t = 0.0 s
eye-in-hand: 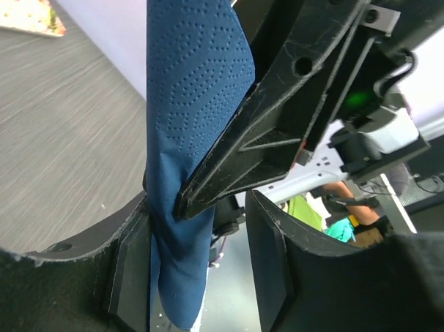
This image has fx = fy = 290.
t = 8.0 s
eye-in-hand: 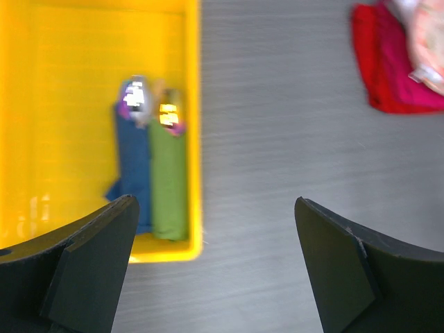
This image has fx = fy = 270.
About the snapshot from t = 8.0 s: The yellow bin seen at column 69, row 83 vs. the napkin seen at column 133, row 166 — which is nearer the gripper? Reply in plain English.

It's the napkin.

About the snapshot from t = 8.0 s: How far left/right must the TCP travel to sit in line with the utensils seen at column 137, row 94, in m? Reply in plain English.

Roughly 0.115 m left.

